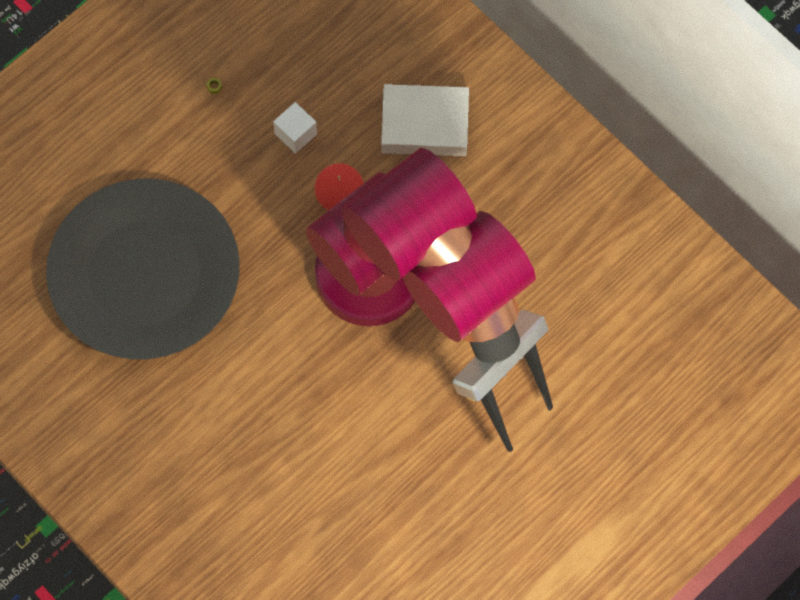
1. the depth at the plate? Report lengths in feet.
11.1 ft.
2. Before the grasp: does the plate fit within a 0.42 ft grip aperture? (yes/no)
No.
3. Check whether the width of the block at (295, 127) is under 0.1 ft. (yes/no)
No.
4. how far away is the block at (295, 127) from the camera in this shot
Report lengths in feet.
11.2 ft.
